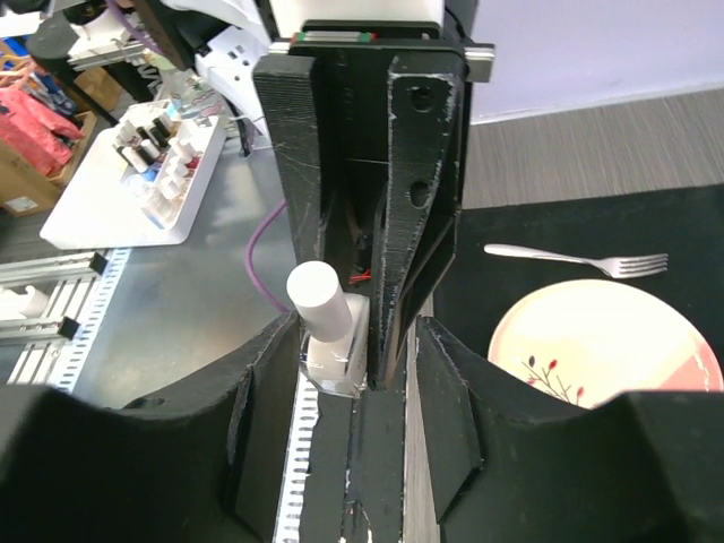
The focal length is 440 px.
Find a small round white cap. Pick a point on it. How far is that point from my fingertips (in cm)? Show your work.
Where the fingertips would meet: at (355, 324), depth ≈ 14.9 cm
Small round white cap: at (315, 293), depth ≈ 13.2 cm
Ahead = object depth - fingertip depth = 13.2 - 14.9 = -1.7 cm
Right of the fingertips ≈ -1.2 cm
Down from the fingertips ≈ -1.1 cm
Distance = sqrt(ahead^2 + right^2 + down^2) = sqrt((-1.7)^2 + (-1.2)^2 + (-1.1)^2) = 2.4 cm
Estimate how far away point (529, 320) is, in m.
0.480
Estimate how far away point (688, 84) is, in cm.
62.1
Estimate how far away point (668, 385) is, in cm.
41.4
